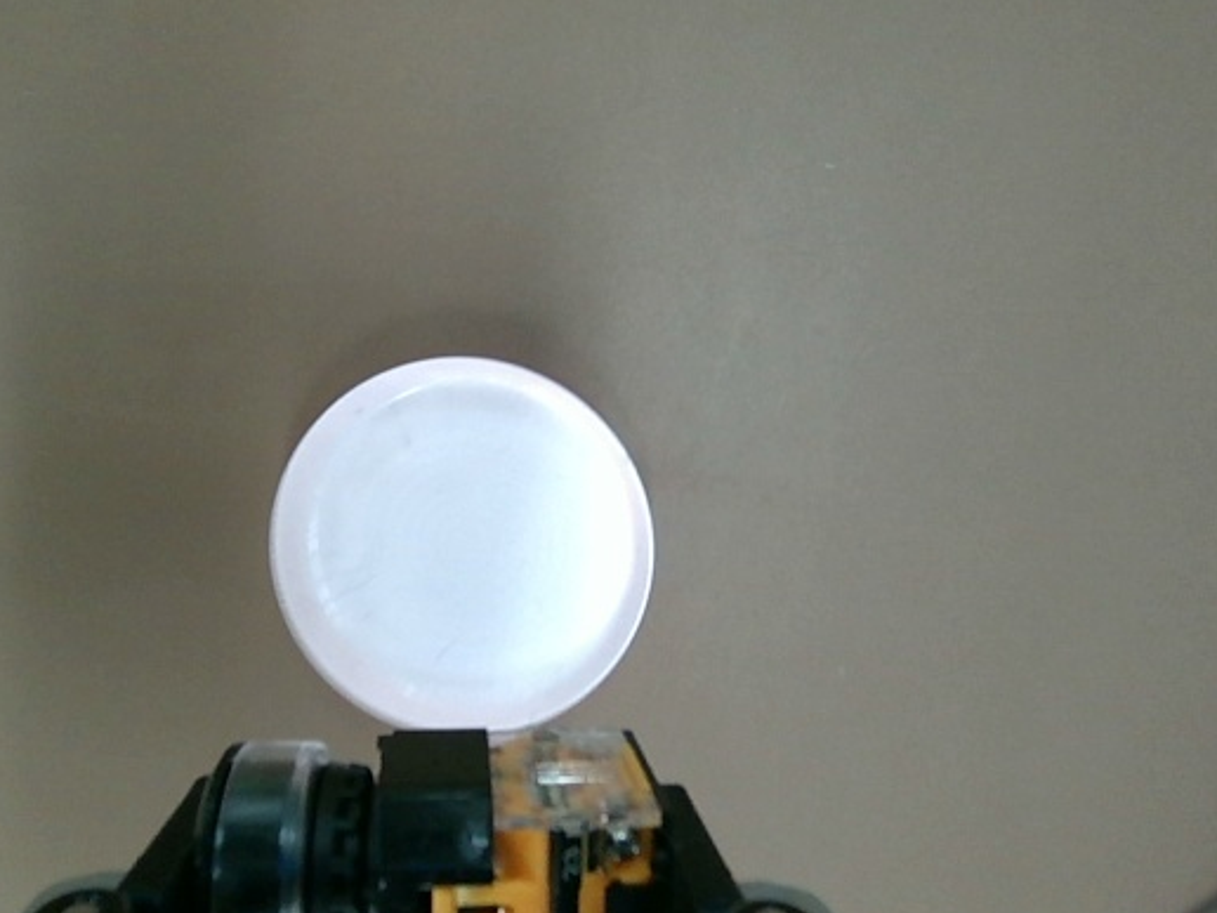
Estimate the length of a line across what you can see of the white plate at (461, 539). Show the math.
Real size ≈ 18.6 cm
Edge pixels: (272, 544), (652, 544)
Size in the image = 652 − 272 = 380 px
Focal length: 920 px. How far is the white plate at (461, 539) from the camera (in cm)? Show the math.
Depth = focal length × real size / size in the image = 920 × 18.6 / 380 = 45.0 cm
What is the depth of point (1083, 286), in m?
0.41
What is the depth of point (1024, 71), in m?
0.40
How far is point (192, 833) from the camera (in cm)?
13.5
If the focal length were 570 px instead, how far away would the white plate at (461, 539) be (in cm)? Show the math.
Depth = focal length × real size / size in the image = 570 × 18.6 / 380 = 27.9 cm
